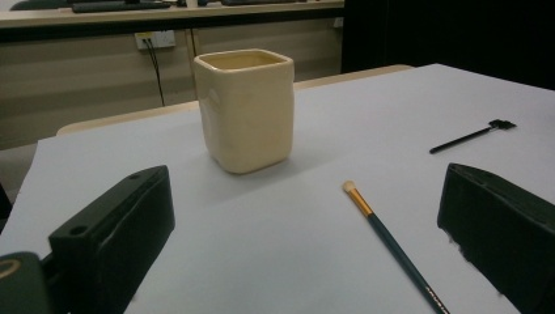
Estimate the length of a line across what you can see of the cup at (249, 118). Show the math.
Actual span ≈ 13.5 cm
Opposite edges: (241, 49), (256, 169)
Span in the image = √((256 - 241)² + (169 - 49)²) = 121 px
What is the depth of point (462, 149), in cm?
34.1
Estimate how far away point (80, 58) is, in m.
1.190
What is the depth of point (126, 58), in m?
1.279
